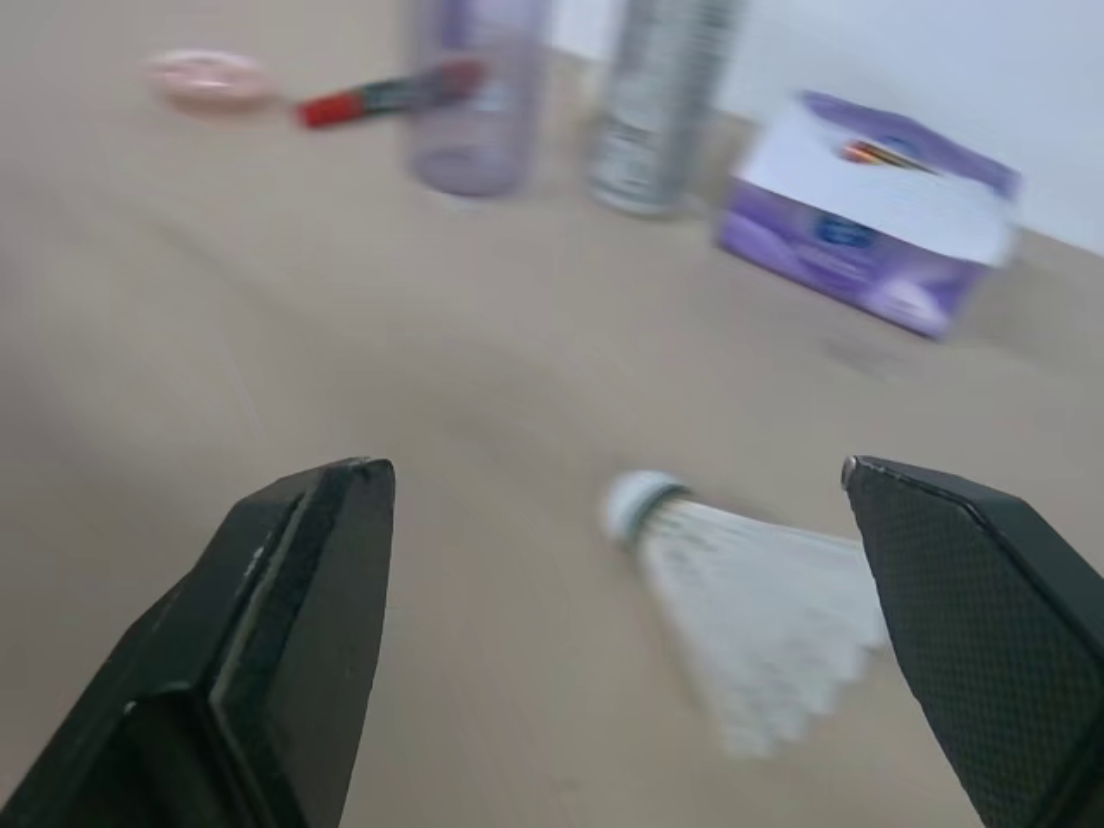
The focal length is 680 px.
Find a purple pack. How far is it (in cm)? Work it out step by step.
Location: (894, 240)
Edges: (750, 154), (1000, 265)
Span in the image = sqrt((1000 - 750)^2 + (265 - 154)^2) = 274 px
True span ≈ 12.5 cm
Depth = focal length * true span / span in the image = 680 * 12.5 / 274 = 31.0 cm
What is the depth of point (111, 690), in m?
0.055
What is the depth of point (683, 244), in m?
0.365
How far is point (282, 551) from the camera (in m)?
0.066
